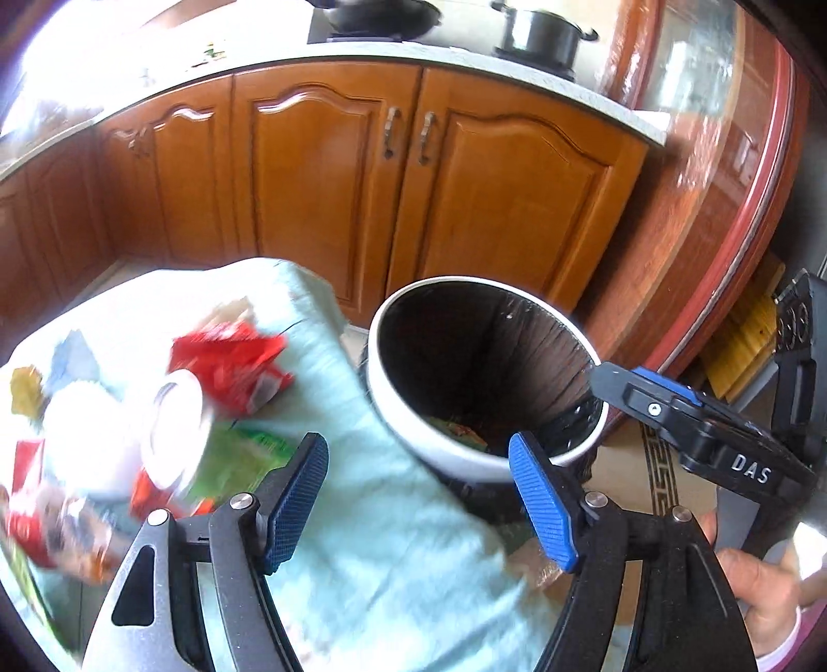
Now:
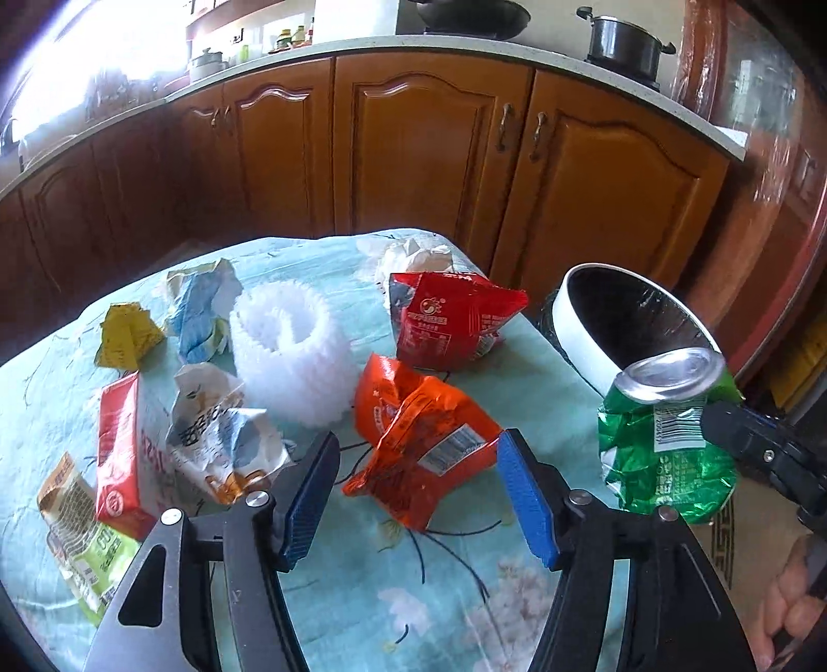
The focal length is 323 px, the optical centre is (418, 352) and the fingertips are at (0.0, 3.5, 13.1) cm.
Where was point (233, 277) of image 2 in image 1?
[84, 344]
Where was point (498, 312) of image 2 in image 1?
[250, 363]
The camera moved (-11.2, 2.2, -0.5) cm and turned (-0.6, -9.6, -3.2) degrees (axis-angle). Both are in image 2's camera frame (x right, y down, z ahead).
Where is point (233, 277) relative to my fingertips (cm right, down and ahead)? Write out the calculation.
Match in image 1: (84, 344)
Lens distortion: too large to triangulate
Depth by eye ≈ 19.1 cm
Right of the camera ≈ -12.8 cm
Down from the camera ≈ -5.2 cm
From the fingertips = (right, down, depth) - fingertips = (-12.8, -5.2, 19.1) - (0.0, 3.5, 13.1) = (-12.8, -8.7, 6.0) cm
Between the fingers? no
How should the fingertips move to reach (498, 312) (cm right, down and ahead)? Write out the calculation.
Match in image 1: (250, 363)
Lens distortion: too large to triangulate
Depth by eye ≈ 17.7 cm
Right of the camera = (x - centre x) * depth / focal length = (498 - 418) * 17.7 / 323 = 4.4 cm
Down from the camera = (y - centre y) * depth / focal length = (312 - 352) * 17.7 / 323 = -2.2 cm
From the fingertips = (right, down, depth) - fingertips = (4.4, -2.2, 17.7) - (0.0, 3.5, 13.1) = (4.4, -5.7, 4.6) cm
Between the fingers? no
